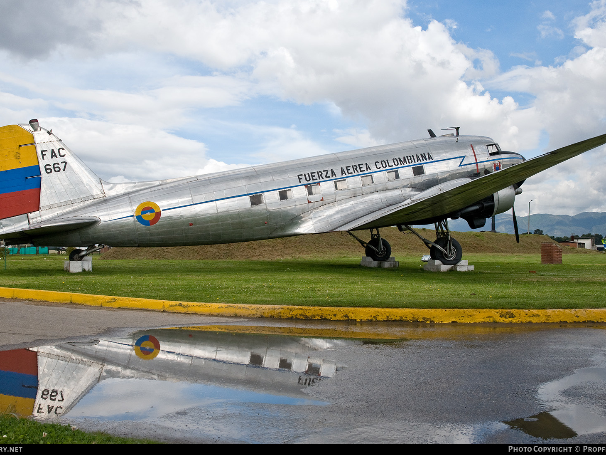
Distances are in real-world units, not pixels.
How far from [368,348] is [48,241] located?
1326 centimetres

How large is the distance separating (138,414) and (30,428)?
79cm

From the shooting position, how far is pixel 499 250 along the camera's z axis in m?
58.7

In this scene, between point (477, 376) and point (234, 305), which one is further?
point (234, 305)

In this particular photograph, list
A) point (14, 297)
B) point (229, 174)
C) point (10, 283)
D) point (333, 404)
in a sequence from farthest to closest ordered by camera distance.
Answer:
point (229, 174), point (10, 283), point (14, 297), point (333, 404)

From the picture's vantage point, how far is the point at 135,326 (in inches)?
305

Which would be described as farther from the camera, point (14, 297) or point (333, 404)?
point (14, 297)

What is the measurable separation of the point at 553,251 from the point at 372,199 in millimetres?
16155

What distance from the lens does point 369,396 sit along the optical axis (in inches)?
174

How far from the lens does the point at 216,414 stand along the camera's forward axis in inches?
154

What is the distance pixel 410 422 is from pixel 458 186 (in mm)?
13277

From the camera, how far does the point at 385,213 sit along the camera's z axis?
17401mm

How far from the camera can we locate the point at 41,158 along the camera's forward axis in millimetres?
15920

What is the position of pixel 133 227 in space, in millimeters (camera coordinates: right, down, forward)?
(-5751, 7, 15930)

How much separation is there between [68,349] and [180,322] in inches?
92.6

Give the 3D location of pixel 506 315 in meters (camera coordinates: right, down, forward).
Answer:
(3.61, 1.56, 8.47)

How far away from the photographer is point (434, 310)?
858 cm

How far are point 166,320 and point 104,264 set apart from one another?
1946 cm

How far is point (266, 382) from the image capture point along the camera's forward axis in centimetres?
490

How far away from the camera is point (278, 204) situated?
17798 mm

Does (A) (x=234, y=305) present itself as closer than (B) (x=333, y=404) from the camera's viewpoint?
No

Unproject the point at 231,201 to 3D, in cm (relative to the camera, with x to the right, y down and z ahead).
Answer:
(-259, -93, 1699)

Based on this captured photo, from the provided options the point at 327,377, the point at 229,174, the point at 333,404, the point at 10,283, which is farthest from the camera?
the point at 229,174
